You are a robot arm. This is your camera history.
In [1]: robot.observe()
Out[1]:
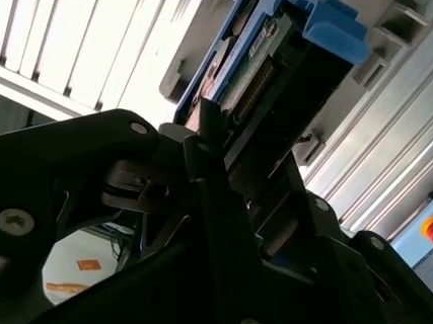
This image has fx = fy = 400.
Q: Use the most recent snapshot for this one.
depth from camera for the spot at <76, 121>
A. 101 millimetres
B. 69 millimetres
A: A
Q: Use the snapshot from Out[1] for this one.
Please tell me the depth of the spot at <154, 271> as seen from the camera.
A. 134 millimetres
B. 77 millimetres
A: B
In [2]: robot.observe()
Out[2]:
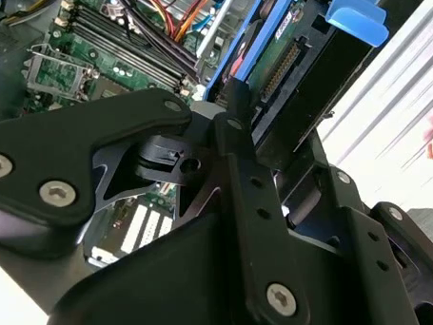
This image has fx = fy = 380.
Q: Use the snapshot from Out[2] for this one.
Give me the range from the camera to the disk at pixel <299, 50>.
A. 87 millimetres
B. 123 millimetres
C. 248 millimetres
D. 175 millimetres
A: B
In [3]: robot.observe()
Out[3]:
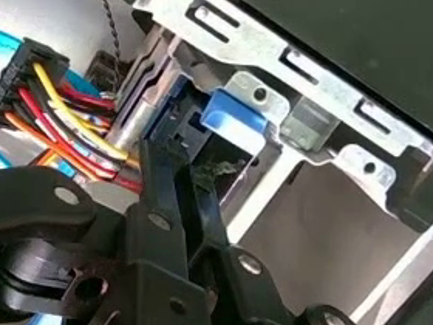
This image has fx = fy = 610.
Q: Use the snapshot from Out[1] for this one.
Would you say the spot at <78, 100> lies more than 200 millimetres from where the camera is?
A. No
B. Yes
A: B
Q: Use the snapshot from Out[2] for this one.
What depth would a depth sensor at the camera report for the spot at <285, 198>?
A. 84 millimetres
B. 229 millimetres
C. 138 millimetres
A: C
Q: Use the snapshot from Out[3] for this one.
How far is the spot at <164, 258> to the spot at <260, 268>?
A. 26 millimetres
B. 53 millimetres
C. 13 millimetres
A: A
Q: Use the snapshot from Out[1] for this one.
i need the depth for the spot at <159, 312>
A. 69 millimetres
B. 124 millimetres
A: A
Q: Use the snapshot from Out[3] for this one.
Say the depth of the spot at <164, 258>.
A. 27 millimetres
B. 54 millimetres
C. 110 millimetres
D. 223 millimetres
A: C
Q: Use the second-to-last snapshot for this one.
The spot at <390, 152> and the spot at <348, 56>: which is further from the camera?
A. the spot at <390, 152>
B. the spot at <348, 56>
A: A
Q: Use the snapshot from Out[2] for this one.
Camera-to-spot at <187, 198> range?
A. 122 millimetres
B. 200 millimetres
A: A
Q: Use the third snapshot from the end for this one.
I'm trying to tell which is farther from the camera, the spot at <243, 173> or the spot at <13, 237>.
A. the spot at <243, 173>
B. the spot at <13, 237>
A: A
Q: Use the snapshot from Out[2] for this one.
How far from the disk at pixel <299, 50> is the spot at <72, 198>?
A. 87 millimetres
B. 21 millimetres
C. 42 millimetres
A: A
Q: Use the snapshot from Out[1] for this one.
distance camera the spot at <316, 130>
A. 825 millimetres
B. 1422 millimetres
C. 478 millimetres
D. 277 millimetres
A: C
